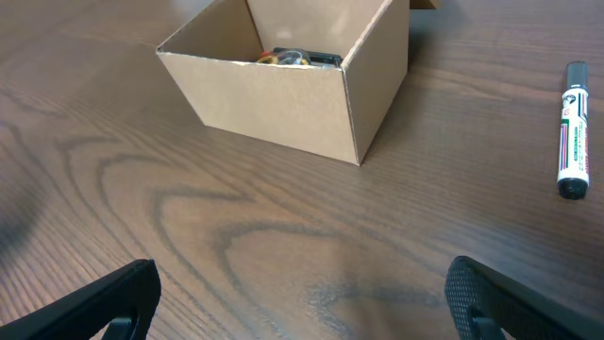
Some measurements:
The arm's lateral step to align the jaws with the black-capped marker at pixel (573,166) is 7.2 inches right.
Only counting the approach direction, the black-capped marker is forward of the fingertip plane by 4.5 inches.
